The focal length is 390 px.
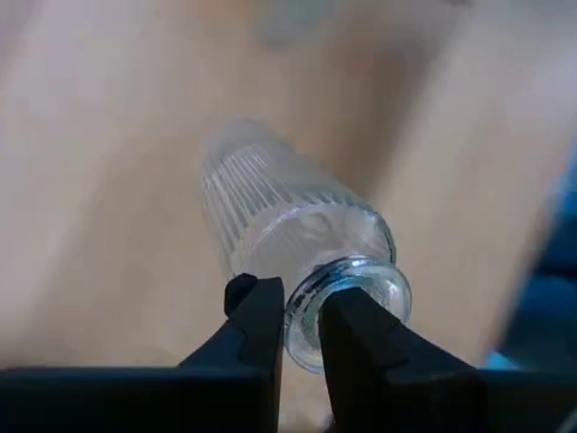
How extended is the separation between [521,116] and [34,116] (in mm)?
613

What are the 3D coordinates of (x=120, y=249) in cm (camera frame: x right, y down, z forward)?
(-15.7, 3.1, 35.3)

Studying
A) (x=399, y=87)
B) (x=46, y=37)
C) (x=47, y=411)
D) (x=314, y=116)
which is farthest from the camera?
(x=399, y=87)

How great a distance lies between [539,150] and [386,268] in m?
0.634

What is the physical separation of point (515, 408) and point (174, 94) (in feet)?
1.209

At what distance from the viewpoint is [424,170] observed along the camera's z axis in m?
0.516

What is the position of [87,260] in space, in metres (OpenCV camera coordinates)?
(-0.184, 0.040, 0.340)

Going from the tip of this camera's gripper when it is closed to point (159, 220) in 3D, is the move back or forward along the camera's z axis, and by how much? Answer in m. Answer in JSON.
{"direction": "forward", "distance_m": 0.256}

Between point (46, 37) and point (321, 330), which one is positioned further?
point (46, 37)

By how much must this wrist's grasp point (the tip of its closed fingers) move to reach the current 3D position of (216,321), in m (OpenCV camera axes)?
(-0.079, 0.092, 0.299)

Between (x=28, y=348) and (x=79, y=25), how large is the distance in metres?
0.283

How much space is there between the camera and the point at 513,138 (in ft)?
1.909

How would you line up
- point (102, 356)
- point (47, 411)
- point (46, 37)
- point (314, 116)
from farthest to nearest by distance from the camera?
point (314, 116), point (102, 356), point (46, 37), point (47, 411)

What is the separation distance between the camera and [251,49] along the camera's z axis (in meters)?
0.386

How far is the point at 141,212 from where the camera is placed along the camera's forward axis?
357mm

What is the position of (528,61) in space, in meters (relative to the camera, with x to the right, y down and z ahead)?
(0.337, -0.218, 0.572)

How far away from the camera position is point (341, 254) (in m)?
0.096

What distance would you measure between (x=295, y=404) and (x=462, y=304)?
0.747ft

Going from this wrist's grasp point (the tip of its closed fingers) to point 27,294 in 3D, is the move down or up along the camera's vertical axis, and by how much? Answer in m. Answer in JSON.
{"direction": "down", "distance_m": 0.047}

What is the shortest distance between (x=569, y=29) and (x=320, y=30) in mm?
426

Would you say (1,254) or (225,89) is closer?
(1,254)

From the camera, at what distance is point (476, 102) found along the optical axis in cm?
54.0

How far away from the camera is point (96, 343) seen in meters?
0.354

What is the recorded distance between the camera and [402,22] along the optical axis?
467 millimetres

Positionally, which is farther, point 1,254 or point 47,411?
point 1,254

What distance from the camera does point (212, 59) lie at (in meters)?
0.369

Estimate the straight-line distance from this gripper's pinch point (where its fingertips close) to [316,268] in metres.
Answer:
0.018
